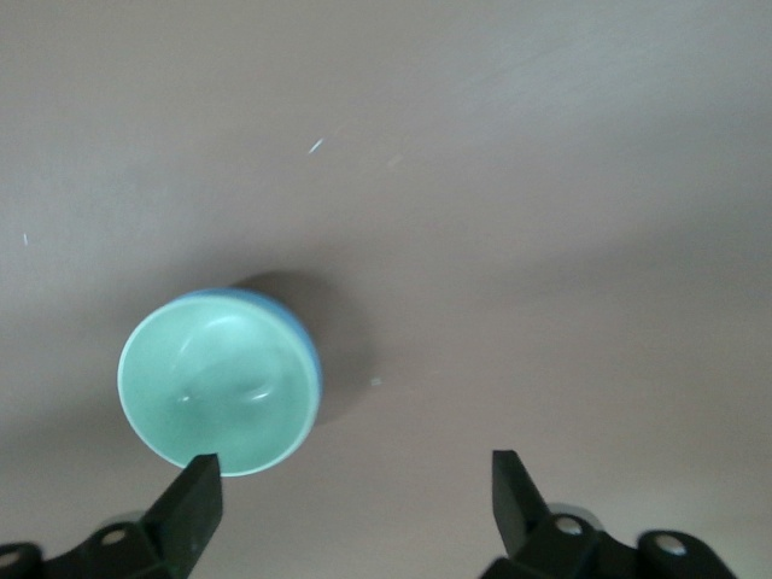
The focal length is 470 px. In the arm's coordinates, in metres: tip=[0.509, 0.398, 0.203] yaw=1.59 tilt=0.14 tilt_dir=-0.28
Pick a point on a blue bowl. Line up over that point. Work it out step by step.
Blue bowl: pixel (311, 349)
Where the gripper would land: (382, 306)
Gap right in the image: about -0.044 m
Gap up in the image: about -0.013 m
Image right, in the arm's axes = (cos(yaw), sin(yaw)) = (cos(1.59), sin(1.59)) = (-0.019, 1.000)
Image up, in the arm's axes = (-sin(yaw), cos(yaw)) = (-1.000, -0.019)
Move = gap right * image right + gap up * image up = -0.044 * (-0.019, 1.000) + (-0.013) * (-1.000, -0.019) = (0.014, -0.044) m
New position = tip + move = (0.509, 0.398) + (0.014, -0.044) = (0.523, 0.354) m
Length of the move = sqrt(0.014^2 + (-0.044)^2) = 0.046 m
Lined up before moving (within 0.02 m)? 0.046 >= 0.02, so no
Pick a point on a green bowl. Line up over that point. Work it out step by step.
Green bowl: pixel (217, 384)
Where the gripper would land: (382, 306)
Gap right in the image: about -0.118 m
Gap up in the image: about -0.048 m
Image right, in the arm's axes = (cos(yaw), sin(yaw)) = (cos(1.59), sin(1.59)) = (-0.019, 1.000)
Image up, in the arm's axes = (-sin(yaw), cos(yaw)) = (-1.000, -0.019)
Move = gap right * image right + gap up * image up = -0.118 * (-0.019, 1.000) + (-0.048) * (-1.000, -0.019) = (0.050, -0.117) m
New position = tip + move = (0.509, 0.398) + (0.050, -0.117) = (0.559, 0.281) m
Length of the move = sqrt(0.050^2 + (-0.117)^2) = 0.127 m
Lined up before moving (within 0.02 m)? 0.127 >= 0.02, so no
